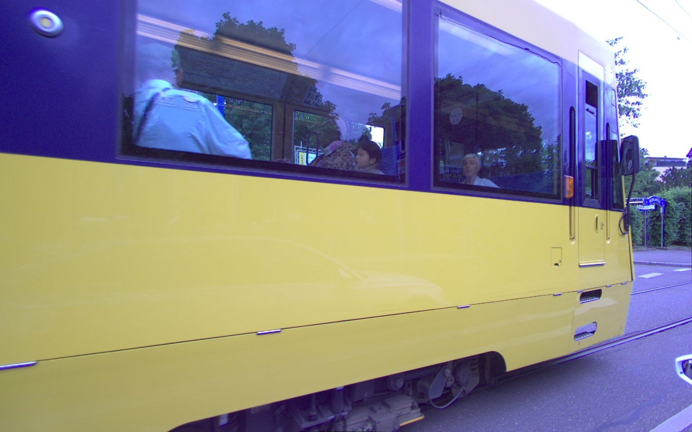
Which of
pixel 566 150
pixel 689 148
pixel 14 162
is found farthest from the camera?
pixel 689 148

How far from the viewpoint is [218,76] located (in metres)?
1.55

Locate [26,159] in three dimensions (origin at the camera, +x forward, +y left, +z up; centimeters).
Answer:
(111, 101, 18)

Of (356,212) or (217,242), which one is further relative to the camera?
(356,212)

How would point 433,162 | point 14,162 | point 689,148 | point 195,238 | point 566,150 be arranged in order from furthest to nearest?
point 689,148
point 566,150
point 433,162
point 195,238
point 14,162

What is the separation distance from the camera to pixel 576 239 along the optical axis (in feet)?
10.4

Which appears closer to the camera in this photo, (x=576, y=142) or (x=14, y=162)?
(x=14, y=162)

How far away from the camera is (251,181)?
172 cm

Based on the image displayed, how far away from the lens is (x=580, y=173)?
3.27m

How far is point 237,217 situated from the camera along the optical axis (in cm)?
156

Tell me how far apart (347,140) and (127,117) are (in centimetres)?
133

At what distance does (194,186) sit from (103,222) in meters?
0.34

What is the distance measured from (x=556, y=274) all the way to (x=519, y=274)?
0.54 meters

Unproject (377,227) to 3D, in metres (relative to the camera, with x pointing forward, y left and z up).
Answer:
(2.05, -0.17, -0.05)

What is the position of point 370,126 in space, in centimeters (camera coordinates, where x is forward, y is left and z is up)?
(204, -12, 51)

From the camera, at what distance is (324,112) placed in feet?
8.22

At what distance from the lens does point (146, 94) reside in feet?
5.08

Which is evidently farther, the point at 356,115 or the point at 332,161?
the point at 332,161

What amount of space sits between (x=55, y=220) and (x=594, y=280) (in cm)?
404

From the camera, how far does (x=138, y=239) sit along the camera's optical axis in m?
1.45

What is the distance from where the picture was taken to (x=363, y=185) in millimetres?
2008

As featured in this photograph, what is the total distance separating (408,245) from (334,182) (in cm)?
62

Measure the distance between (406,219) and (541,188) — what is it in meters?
1.60
